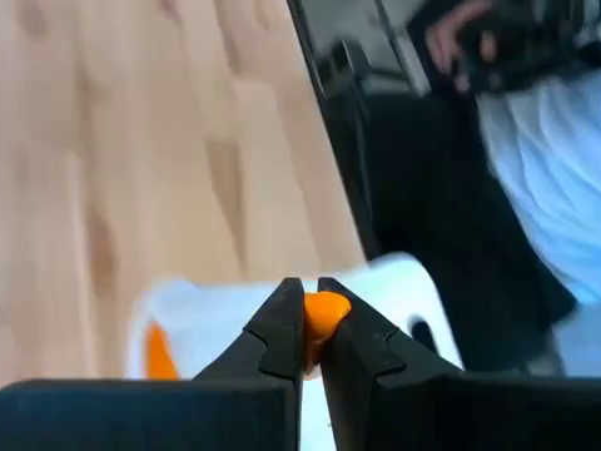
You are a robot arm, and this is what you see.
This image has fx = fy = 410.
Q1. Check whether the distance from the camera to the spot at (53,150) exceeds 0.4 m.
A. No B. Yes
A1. A

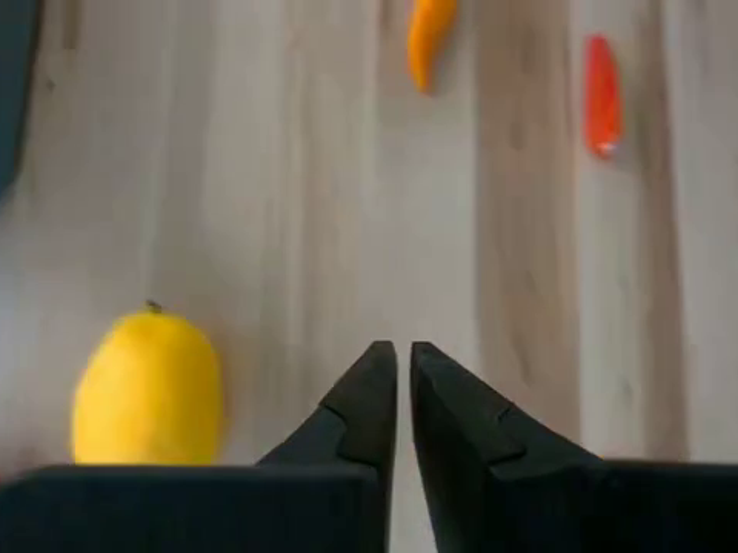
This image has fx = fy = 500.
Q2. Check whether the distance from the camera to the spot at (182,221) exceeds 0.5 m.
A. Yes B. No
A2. B

